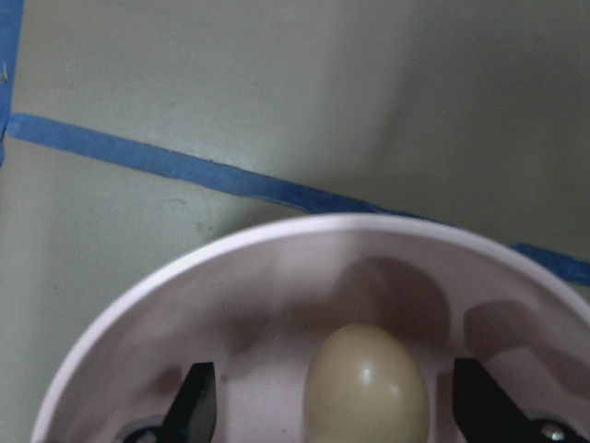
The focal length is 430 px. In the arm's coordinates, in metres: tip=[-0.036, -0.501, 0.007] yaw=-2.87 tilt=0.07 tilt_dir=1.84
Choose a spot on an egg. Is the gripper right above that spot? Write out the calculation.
Egg: at (365, 394)
Spot straight below the gripper: (330, 376)
Error right in the image ≈ 0.009 m
Error up in the image ≈ 0.009 m, ignoring height (the point only appears below the landing spot because of the viewpoint)
Image right, in the arm's axes = (cos(yaw), sin(yaw)) = (cos(-2.87), sin(-2.87)) = (-0.963, -0.268)
Image up, in the arm's axes = (-sin(yaw), cos(yaw)) = (0.268, -0.963)
Move = error right × image right + error up × image up = 0.009 × (-0.963, -0.268) + 0.009 × (0.268, -0.963) = (-0.006, -0.011) m
New position = tip + move = (-0.036, -0.501) + (-0.006, -0.011) = (-0.042, -0.512) m
Length of the move = √((-0.006)² + (-0.011)²) = 0.013 m
Lined up (within 0.02 m)? 0.013 < 0.02, so yes
